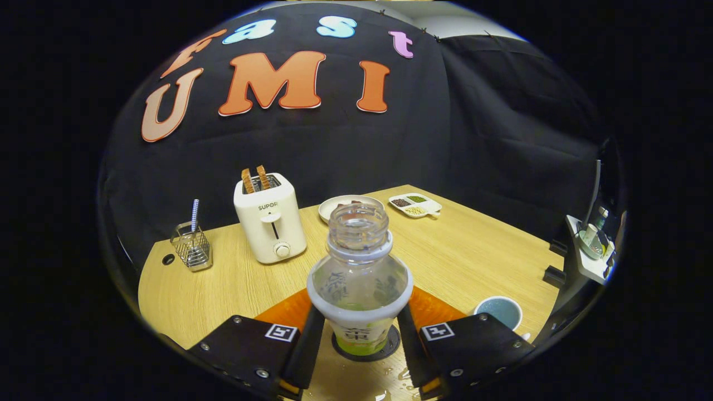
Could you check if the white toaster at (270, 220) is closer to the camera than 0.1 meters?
No
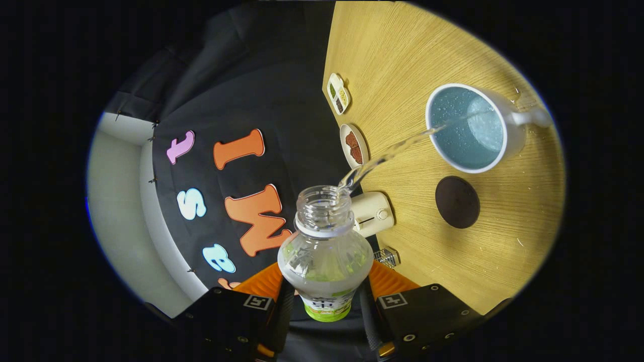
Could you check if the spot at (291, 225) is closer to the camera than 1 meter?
Yes
